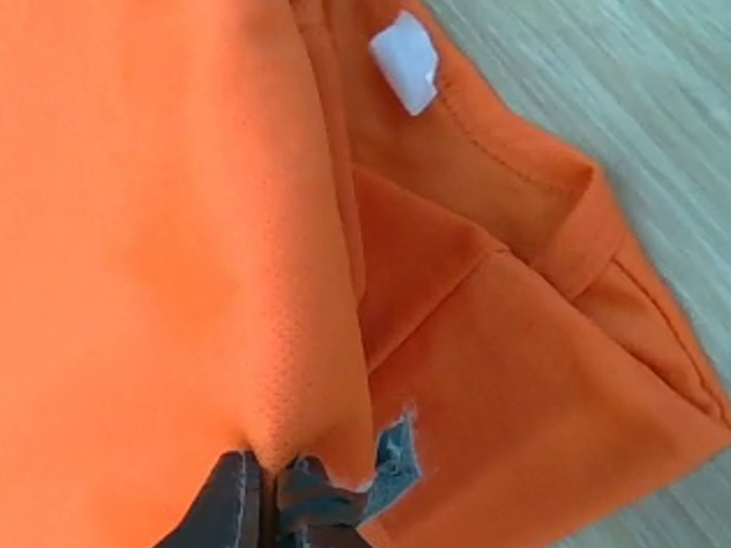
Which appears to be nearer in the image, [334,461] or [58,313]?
[334,461]

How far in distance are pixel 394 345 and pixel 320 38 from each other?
9.2 cm

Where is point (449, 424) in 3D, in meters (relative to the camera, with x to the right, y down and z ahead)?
(0.022, 0.039, 0.235)

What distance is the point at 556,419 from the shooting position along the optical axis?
225 millimetres

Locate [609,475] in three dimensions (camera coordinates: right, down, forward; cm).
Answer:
(5.9, 4.9, 22.0)

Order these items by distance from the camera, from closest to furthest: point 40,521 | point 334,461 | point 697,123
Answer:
point 334,461
point 40,521
point 697,123

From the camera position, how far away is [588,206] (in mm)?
233

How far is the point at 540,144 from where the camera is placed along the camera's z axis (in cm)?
24.3

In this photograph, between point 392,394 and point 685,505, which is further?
point 392,394

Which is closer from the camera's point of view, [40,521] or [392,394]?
[40,521]

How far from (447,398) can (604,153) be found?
75 mm

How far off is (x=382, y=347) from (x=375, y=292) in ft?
0.050

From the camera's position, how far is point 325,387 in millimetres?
136

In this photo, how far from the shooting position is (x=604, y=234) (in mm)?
232

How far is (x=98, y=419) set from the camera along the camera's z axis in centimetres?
20.3

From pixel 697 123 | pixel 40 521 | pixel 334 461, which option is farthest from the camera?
pixel 697 123

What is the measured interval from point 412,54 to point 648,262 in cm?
8.5

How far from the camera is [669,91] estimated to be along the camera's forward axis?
24.1cm

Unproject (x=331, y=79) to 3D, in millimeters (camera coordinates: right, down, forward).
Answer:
(-10, -53, 257)

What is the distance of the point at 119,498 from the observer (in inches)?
7.69

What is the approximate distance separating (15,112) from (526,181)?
5.25 inches

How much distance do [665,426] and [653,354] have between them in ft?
0.058

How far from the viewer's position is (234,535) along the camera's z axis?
10.4 cm
